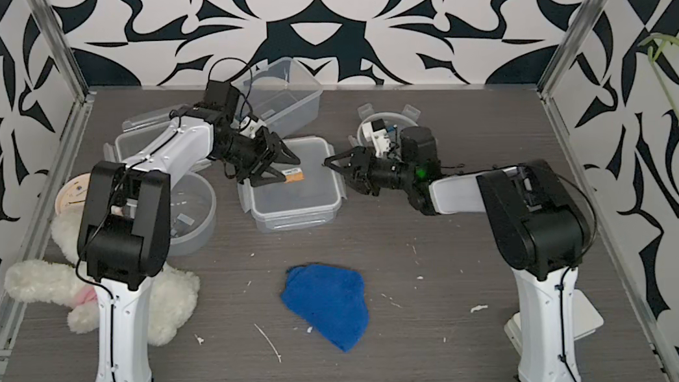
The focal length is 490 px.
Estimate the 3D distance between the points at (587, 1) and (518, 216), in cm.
71.3
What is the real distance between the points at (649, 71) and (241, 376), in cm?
90.0
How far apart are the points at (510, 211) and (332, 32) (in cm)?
66.7
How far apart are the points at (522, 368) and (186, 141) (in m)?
0.559
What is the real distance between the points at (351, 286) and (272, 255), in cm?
16.7
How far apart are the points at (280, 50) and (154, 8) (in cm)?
29.9
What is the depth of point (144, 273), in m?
0.568
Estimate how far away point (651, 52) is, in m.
0.895
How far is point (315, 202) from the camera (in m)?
0.936
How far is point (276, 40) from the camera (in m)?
1.162
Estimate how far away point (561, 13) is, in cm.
111.2
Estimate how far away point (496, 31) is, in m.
1.150
